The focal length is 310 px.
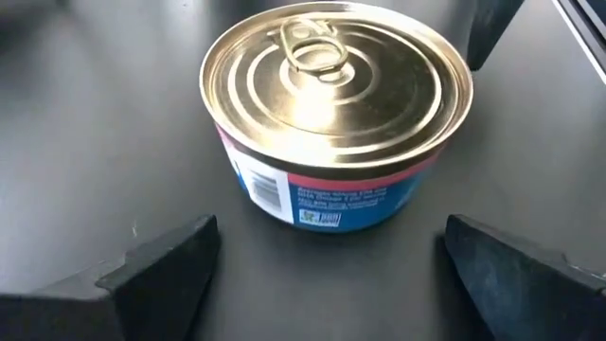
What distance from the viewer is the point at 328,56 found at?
3.74 inches

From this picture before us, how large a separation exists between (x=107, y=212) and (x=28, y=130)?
6.8cm

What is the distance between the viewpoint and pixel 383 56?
97 millimetres

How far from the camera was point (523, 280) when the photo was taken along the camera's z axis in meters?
0.074

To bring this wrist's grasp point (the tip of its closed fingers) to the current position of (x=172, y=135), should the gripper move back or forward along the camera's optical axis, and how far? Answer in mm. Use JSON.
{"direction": "forward", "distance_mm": 27}

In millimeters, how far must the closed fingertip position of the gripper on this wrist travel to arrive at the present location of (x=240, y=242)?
34

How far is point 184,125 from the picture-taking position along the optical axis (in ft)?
0.459

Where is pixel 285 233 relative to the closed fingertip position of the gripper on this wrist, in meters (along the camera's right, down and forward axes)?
(-0.017, 0.003, 0.002)

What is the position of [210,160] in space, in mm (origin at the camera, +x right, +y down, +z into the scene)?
(-40, -5, 130)

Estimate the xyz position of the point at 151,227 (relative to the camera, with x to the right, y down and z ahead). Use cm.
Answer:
(-5.6, 2.0, 11.2)

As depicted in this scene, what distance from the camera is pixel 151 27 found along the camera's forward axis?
0.185 m

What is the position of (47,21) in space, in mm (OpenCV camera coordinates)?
(-163, -96, 192)

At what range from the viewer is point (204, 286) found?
0.096 m

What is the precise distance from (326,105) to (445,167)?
0.225 feet

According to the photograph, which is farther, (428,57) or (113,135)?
(113,135)

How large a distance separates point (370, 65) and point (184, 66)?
0.369 feet

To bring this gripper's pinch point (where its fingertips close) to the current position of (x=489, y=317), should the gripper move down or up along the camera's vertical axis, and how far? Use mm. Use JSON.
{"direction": "down", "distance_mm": 22}

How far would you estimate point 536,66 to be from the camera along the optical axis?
16.7 centimetres

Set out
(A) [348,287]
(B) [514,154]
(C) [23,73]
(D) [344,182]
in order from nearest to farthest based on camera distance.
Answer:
(D) [344,182]
(A) [348,287]
(B) [514,154]
(C) [23,73]

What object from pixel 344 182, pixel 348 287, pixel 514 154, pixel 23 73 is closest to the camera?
pixel 344 182

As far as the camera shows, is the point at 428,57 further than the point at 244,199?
No

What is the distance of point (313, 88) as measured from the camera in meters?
0.090

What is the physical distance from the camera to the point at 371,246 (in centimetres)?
10.9

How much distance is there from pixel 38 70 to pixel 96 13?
0.184 feet

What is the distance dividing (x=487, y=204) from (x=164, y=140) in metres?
0.136

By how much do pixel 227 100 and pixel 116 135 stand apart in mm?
80
